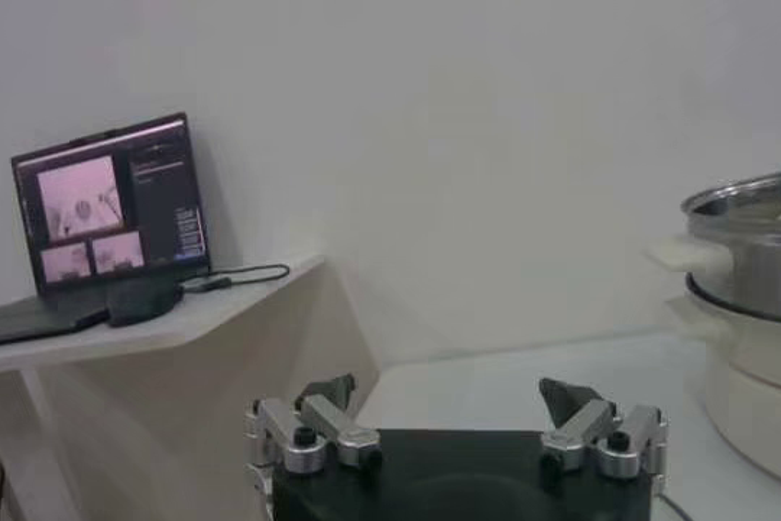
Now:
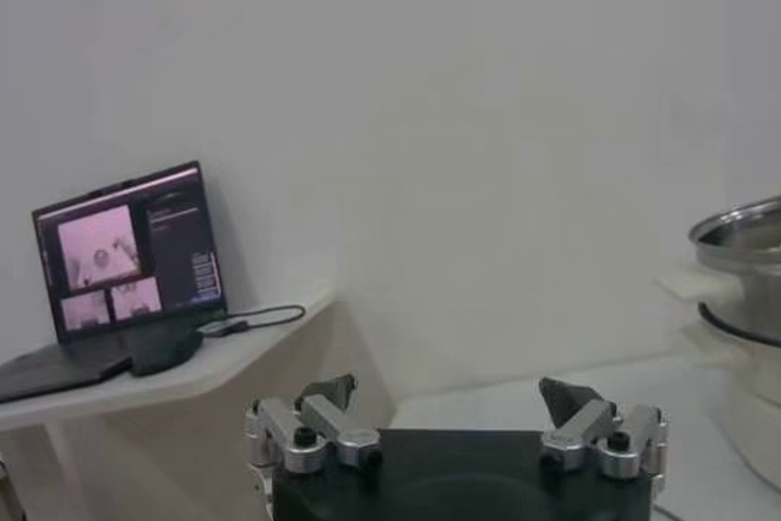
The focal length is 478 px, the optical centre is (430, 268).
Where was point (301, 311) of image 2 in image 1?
[286, 270]
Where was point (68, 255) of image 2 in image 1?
[49, 205]
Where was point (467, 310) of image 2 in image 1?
[455, 278]
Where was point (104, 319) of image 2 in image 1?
[85, 271]
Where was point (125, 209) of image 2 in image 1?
[108, 159]
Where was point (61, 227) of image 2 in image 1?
[41, 176]
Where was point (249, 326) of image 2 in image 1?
[232, 282]
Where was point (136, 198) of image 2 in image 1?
[120, 149]
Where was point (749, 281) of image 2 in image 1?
[739, 251]
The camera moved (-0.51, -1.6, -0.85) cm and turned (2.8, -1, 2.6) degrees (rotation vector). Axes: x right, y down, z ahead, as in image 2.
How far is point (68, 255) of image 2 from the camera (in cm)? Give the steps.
In image 1: (49, 205)
Lens distortion: small
Corrected for the turn = (49, 205) rotated by (-2.8, 1, -2.6) degrees = (62, 246)
Disparity in y = 246 - 255 = -9 px, too small to triangulate
Depth by eye: about 83.6 cm
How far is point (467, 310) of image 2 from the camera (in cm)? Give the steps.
In image 1: (455, 278)
Lens distortion: small
Corrected for the turn = (455, 278) rotated by (-2.8, 1, -2.6) degrees = (464, 300)
Disparity in y = 300 - 310 = -10 px
Pixels from centre = 300 - 268 = 32 px
Depth = (focal length * move down - pixels from centre * move ahead) / disparity = (478 * (-1.6) - 32 * (-0.85)) / (-10) = (-764.8 - (-27.2)) / (-10) = -737.6 / (-10) = 73.8 cm
